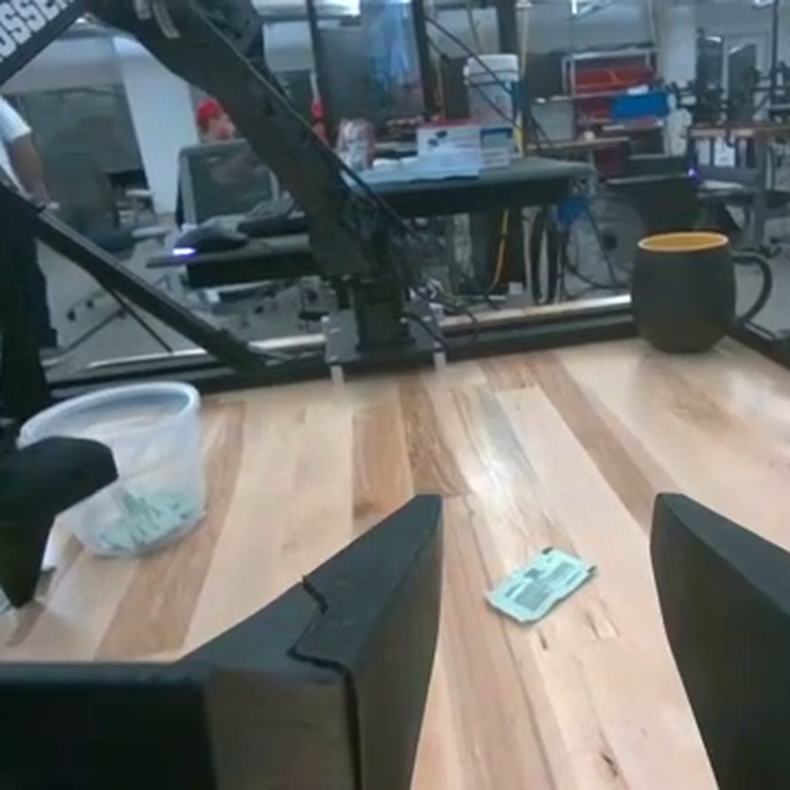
tool tip to the pale mint Truvia packet at (525, 595) along axis ... 22.7cm
wrist frame vert delta from the tool axis to the pale mint Truvia packet at (525, 595) ... 17.9cm down
